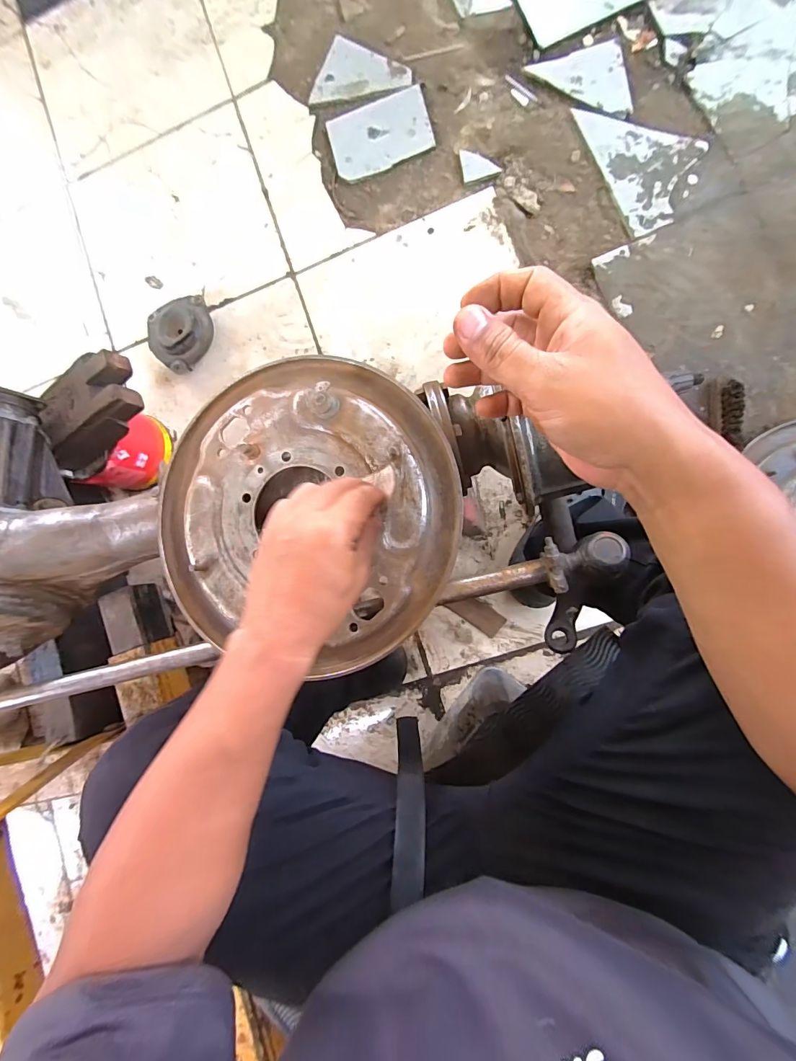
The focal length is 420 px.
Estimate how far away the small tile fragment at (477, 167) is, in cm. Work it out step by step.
Opposite edges: (460, 168), (501, 168)
Real size ≈ 7.4 cm
Apparent size = 501 − 460 = 41 px
Depth = focal length × real size / apparent size = 420 × 7.4 / 41 = 75.8 cm
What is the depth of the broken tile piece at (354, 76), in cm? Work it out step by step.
Opposite edges: (314, 80), (412, 80)
Real size ≈ 18.9 cm
Apparent size = 412 − 314 = 98 px
Depth = focal length × real size / apparent size = 420 × 18.9 / 98 = 81.0 cm
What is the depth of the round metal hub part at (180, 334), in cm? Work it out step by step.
Opposite edges: (181, 297), (181, 374)
Real size ≈ 15.0 cm
Apparent size = 374 − 297 = 77 px
Depth = focal length × real size / apparent size = 420 × 15.0 / 77 = 81.8 cm
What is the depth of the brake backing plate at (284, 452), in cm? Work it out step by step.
Opposite edges: (316, 355), (316, 680)
Real size ≈ 31.5 cm
Apparent size = 680 − 355 = 325 px
Depth = focal length × real size / apparent size = 420 × 31.5 / 325 = 40.7 cm
